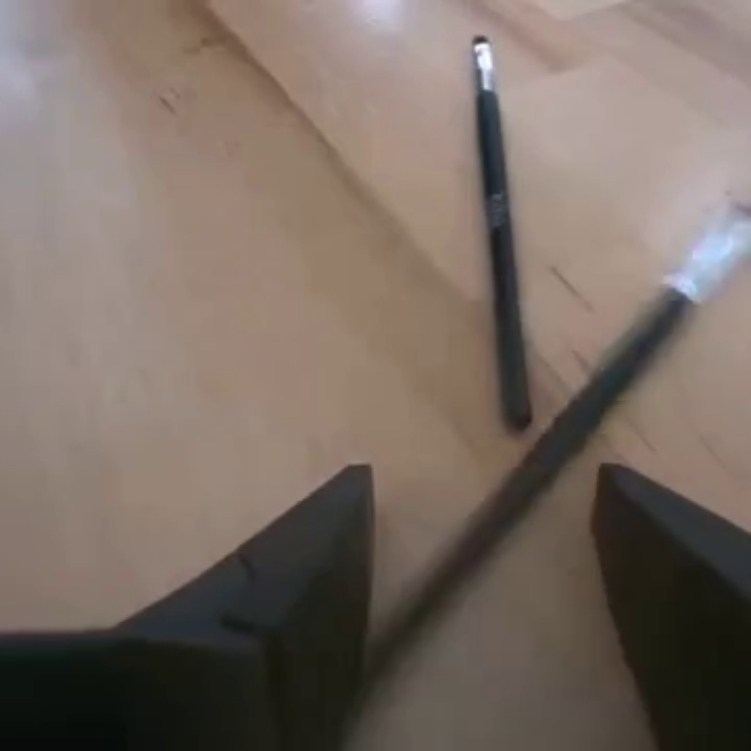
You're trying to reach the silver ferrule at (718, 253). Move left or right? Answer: right
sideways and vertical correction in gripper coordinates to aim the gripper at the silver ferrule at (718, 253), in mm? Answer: 53 mm right and 30 mm up
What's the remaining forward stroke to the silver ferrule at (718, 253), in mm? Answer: 54 mm
